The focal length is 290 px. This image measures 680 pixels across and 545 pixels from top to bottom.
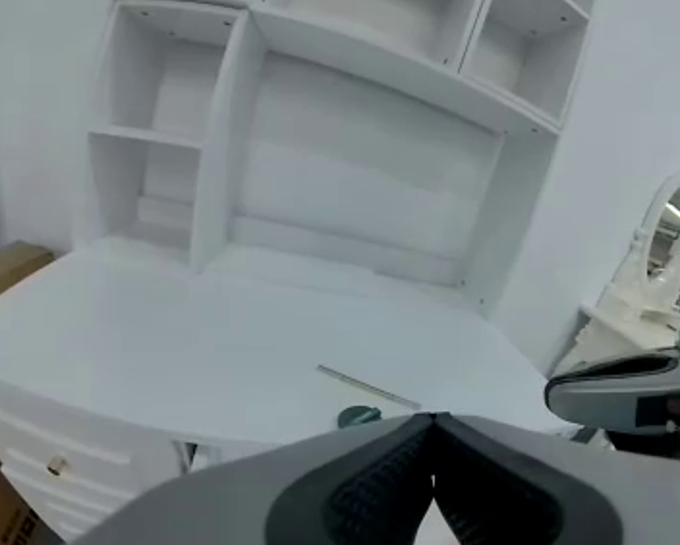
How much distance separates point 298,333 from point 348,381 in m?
0.131

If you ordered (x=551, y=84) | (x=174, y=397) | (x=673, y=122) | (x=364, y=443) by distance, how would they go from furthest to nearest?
1. (x=673, y=122)
2. (x=551, y=84)
3. (x=174, y=397)
4. (x=364, y=443)

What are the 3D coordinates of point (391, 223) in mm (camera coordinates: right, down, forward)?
(142, -141, 819)

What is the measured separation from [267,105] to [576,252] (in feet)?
3.868

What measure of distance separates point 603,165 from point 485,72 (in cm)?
60.4

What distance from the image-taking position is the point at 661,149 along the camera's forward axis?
0.727 m

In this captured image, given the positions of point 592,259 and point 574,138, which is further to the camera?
point 592,259

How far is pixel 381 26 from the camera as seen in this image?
619 mm

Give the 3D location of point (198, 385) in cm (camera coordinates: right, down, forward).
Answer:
(-17.6, 13.3, 34.5)

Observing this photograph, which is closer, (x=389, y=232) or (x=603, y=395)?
(x=603, y=395)

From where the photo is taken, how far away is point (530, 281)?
0.921m

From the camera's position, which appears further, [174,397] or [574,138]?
[574,138]

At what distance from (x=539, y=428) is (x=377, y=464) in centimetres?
43.9

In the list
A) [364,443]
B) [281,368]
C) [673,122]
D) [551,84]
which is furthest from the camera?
[673,122]

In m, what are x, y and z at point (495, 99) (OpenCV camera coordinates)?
(0.300, -0.366, 0.490)

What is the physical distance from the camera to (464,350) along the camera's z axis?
1.735 feet

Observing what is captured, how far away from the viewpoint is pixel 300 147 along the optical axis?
0.745m

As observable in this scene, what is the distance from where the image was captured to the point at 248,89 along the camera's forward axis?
605 millimetres

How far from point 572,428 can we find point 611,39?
1.267 m

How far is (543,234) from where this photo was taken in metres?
0.851

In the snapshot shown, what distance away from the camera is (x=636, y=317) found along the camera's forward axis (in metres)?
0.890

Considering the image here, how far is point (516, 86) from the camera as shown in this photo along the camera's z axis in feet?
2.174

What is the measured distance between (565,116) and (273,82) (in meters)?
0.716
